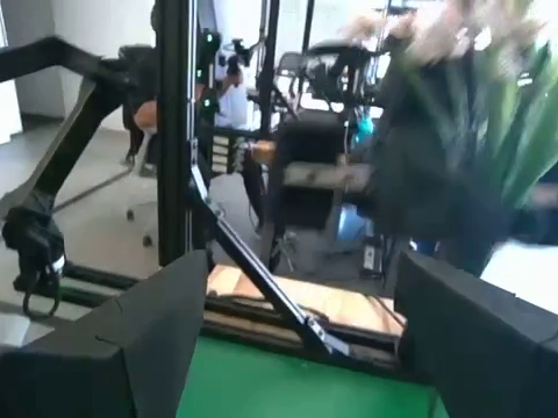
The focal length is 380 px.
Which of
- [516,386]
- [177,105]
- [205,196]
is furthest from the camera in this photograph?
[205,196]

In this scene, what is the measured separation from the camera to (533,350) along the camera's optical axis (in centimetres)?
6.2

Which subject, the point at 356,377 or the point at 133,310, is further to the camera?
the point at 356,377

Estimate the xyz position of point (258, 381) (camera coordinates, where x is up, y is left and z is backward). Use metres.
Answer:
(-0.230, 0.027, -0.505)

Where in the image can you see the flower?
[510, 116]

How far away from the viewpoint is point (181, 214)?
0.490 meters

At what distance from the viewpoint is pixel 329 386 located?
1.669 feet

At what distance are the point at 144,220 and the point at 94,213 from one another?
0.365 m

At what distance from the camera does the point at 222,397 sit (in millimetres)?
475

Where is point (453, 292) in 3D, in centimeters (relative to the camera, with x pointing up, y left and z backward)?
(-1.8, -3.8, -8.2)

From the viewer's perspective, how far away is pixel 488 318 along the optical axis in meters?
0.072

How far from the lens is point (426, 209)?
18.6cm

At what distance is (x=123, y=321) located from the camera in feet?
0.214

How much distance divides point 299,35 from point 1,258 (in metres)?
2.125

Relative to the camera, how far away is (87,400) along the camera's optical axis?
0.153 ft

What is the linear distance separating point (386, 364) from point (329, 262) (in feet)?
4.606

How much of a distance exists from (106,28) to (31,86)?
110.1 centimetres

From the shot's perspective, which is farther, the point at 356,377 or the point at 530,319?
the point at 356,377
